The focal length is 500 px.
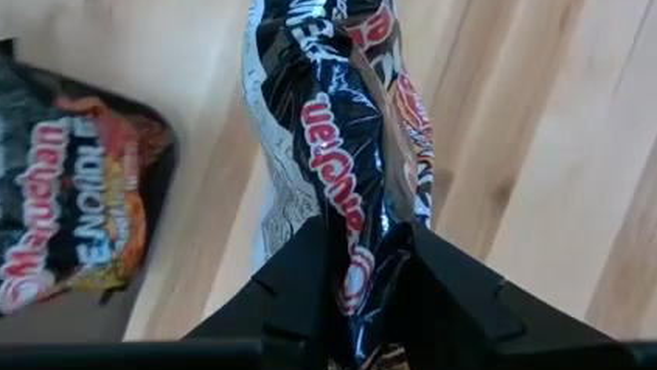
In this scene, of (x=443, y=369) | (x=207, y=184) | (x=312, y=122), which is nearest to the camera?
(x=443, y=369)

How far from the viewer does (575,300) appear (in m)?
0.372

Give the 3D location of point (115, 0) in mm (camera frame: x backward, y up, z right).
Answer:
(-306, 116, -134)

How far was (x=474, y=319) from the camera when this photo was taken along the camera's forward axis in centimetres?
6.5

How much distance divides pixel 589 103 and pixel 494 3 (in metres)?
0.097

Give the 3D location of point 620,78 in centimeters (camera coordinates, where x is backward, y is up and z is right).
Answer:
(-35.2, 7.5, 20.4)

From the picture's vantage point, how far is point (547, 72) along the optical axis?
34.5 cm

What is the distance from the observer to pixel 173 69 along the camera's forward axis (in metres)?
0.317

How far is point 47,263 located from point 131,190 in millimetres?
54

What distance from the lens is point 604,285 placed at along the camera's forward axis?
1.221ft

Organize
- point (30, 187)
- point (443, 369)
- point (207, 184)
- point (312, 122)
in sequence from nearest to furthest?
point (443, 369)
point (312, 122)
point (30, 187)
point (207, 184)

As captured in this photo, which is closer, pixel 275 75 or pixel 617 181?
pixel 275 75

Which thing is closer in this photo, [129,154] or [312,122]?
[312,122]

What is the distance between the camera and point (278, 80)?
0.341 feet

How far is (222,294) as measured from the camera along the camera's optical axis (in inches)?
13.47

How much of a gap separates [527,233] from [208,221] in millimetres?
221

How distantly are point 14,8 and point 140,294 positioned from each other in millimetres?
198

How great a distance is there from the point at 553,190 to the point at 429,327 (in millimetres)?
314

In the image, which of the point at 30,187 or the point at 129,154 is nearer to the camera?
the point at 30,187

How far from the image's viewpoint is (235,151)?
329mm

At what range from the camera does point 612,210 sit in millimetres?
365

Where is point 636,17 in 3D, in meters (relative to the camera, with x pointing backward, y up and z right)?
(-0.347, 0.116, 0.214)
